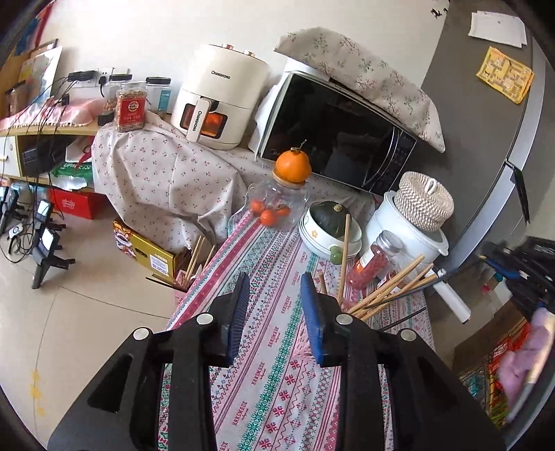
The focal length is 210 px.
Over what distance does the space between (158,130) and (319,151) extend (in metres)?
0.469

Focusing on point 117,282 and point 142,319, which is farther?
point 117,282

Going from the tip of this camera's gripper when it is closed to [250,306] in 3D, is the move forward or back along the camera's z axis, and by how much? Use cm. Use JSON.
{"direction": "forward", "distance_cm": 21.9}

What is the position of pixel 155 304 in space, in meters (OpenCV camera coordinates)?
(-0.379, 0.242, 0.559)

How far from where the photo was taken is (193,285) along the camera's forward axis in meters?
0.342

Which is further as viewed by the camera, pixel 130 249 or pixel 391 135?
pixel 130 249

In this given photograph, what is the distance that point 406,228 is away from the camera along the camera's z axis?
0.427 meters

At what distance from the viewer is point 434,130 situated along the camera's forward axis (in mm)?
481

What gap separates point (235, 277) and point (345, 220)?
28.7 centimetres

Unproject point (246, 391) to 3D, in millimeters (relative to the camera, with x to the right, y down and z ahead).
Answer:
(-43, 229, 229)

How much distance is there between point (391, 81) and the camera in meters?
0.408

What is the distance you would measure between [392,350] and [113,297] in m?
0.736

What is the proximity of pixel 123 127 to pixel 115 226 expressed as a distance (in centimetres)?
32.4

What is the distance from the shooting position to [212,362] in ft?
0.210

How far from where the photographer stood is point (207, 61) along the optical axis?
416 millimetres

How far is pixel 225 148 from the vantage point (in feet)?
1.948

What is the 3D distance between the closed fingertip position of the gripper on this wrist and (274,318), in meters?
0.248

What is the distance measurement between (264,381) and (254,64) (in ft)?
2.234

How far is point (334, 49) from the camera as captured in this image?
353 millimetres

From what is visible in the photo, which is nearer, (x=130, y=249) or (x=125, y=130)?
(x=125, y=130)

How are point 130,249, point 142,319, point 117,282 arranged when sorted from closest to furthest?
1. point 142,319
2. point 117,282
3. point 130,249

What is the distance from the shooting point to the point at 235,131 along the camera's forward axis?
57.2 centimetres

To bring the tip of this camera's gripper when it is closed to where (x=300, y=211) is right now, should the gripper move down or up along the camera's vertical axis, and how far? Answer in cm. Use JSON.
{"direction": "up", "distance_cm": 7.5}

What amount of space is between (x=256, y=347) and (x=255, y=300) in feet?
0.286

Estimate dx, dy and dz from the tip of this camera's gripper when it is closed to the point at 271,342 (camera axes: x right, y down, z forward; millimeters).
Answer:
(-9, 151, 178)

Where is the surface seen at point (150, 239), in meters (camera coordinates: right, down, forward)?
(-0.425, 0.044, 0.626)

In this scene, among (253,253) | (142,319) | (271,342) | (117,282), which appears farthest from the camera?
(117,282)
